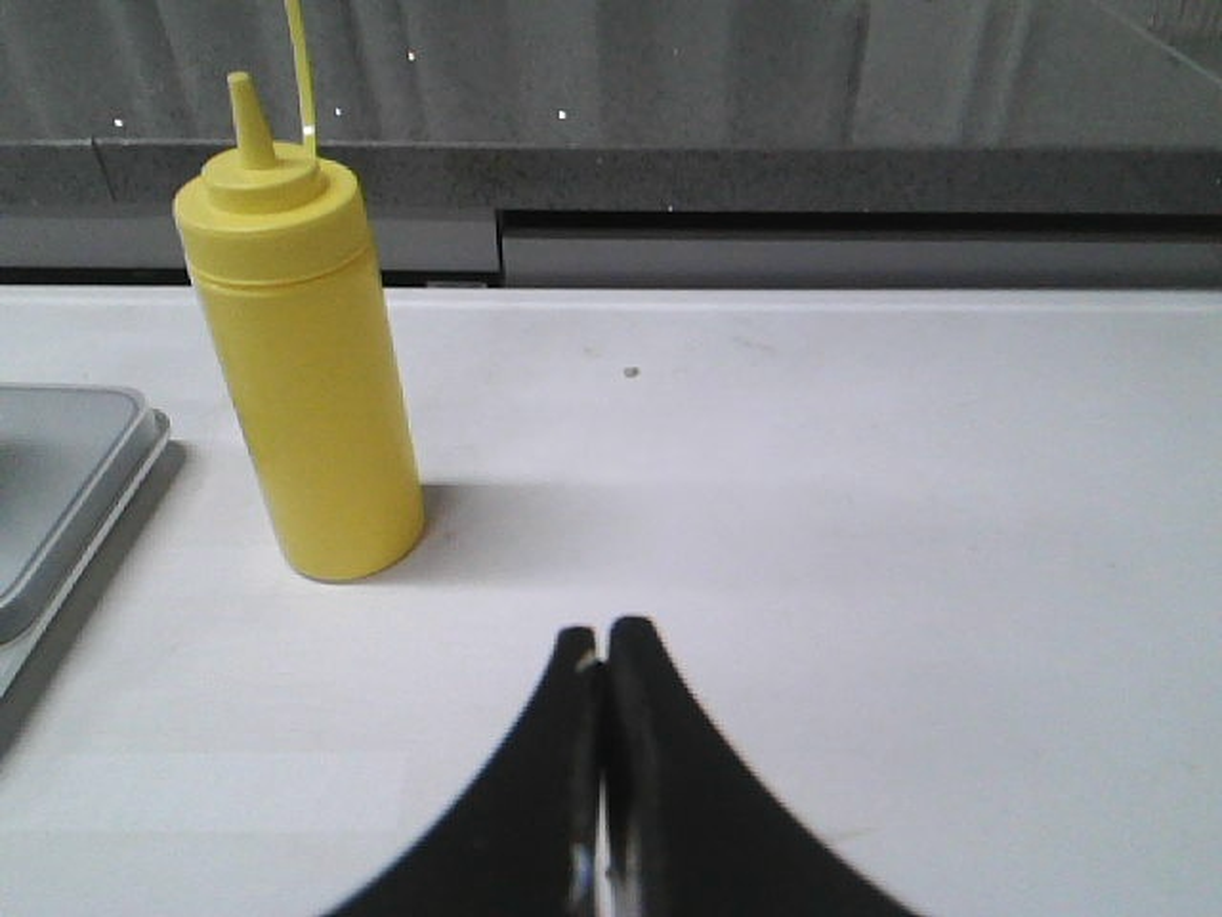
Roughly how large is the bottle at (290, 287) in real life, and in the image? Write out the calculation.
Real size ≈ 19.6 cm
Opposite edges: (232, 76), (369, 573)
Size in pixels = √((369 - 232)² + (573 - 76)²) = 516 px
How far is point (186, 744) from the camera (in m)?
0.338
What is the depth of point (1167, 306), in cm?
56.0
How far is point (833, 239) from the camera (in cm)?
57.6
